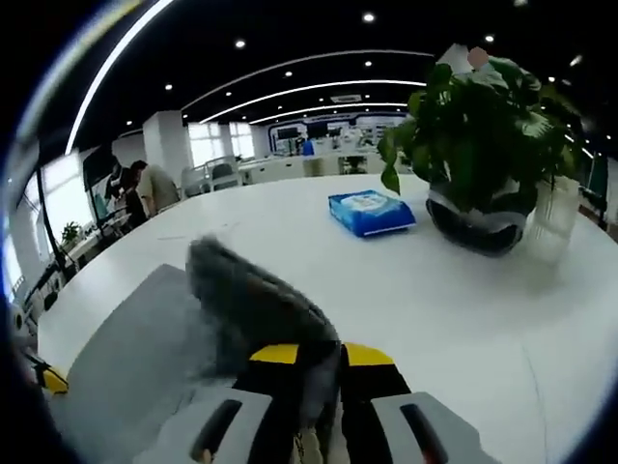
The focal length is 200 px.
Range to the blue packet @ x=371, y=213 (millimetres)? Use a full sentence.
Measured from the camera, the blue packet @ x=371, y=213 is 311 millimetres away.
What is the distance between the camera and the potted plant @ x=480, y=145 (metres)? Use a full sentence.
In camera coordinates, the potted plant @ x=480, y=145 has a depth of 0.150 metres.
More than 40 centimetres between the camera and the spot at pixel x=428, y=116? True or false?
false
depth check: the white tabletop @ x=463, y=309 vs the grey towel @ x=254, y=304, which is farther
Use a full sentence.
Between the white tabletop @ x=463, y=309 and the grey towel @ x=254, y=304, the one lying at greater depth is the white tabletop.
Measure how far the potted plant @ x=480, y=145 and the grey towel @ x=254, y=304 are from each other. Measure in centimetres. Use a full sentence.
The actual distance between the potted plant @ x=480, y=145 and the grey towel @ x=254, y=304 is close to 25.8 centimetres.
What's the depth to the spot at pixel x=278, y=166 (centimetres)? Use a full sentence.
The spot at pixel x=278, y=166 has a depth from the camera of 249.3 centimetres.
